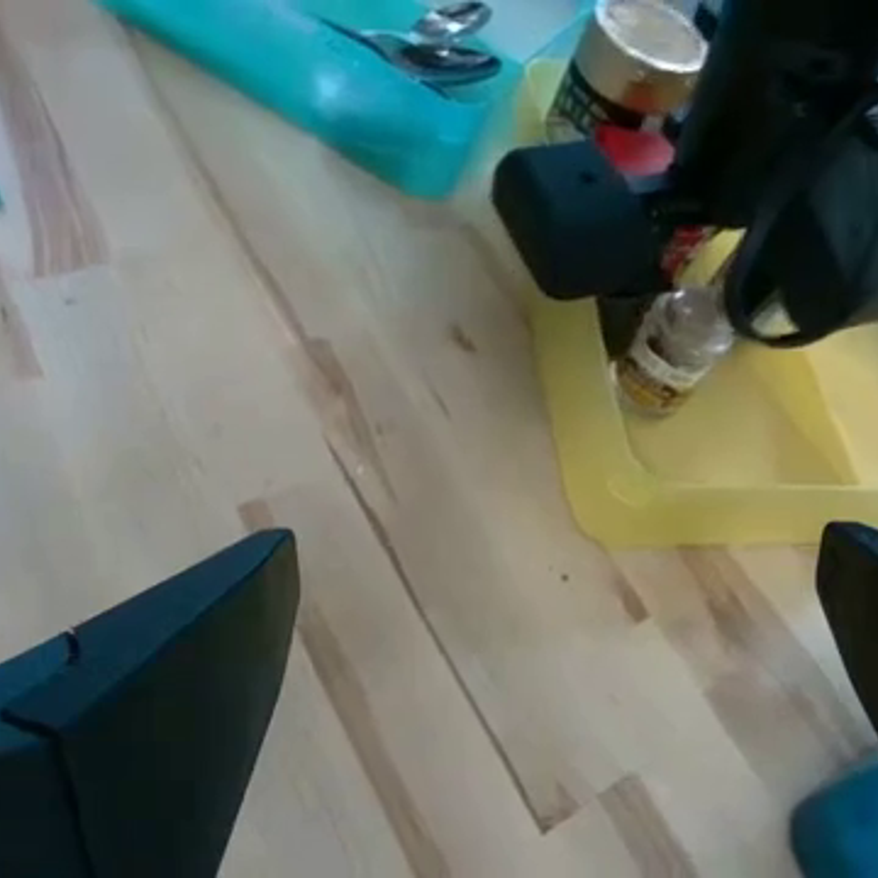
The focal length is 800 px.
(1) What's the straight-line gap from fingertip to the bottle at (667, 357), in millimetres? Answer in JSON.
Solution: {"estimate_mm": 258}
